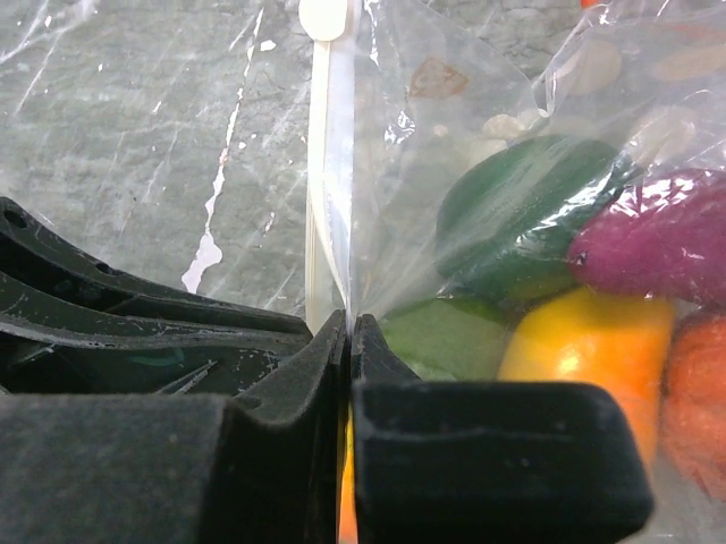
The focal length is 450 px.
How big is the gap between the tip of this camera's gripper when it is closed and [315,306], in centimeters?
8.9

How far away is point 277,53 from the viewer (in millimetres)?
254

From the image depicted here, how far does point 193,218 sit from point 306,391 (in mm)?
200

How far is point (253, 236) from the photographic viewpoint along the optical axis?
248mm

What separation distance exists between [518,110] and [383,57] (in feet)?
0.25

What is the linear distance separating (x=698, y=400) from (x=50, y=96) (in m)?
0.37

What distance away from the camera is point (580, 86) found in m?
0.23

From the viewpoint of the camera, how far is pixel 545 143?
184mm

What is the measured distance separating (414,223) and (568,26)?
0.443ft

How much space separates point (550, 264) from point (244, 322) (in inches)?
4.93

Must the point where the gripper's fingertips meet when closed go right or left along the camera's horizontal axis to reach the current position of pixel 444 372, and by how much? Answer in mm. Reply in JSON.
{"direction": "right", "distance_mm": 33}

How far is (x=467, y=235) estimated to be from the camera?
193mm

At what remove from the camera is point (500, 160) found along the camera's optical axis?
7.42 inches

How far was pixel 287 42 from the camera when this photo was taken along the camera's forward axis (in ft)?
0.83

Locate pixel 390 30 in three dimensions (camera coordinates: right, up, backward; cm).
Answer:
(1.0, 12.7, -23.6)

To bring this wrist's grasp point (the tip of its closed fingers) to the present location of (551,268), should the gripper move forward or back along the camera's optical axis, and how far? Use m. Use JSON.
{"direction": "forward", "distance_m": 0.025}

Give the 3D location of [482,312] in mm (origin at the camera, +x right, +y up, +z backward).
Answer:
(48, -19, -195)

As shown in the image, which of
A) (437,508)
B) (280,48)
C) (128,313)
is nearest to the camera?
(437,508)

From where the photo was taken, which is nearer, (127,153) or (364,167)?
(364,167)

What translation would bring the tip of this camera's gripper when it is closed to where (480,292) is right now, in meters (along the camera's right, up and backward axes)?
(0.050, 0.006, -0.042)

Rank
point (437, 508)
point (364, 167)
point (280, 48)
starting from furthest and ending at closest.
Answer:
point (280, 48), point (364, 167), point (437, 508)

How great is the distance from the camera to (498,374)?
18.7 centimetres

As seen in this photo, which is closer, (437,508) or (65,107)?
(437,508)

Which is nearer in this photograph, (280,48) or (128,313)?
(128,313)

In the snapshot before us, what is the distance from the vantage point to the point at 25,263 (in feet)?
0.47

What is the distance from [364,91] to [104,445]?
227mm

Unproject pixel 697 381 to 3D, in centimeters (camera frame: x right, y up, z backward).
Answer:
(12.0, -4.2, -16.3)
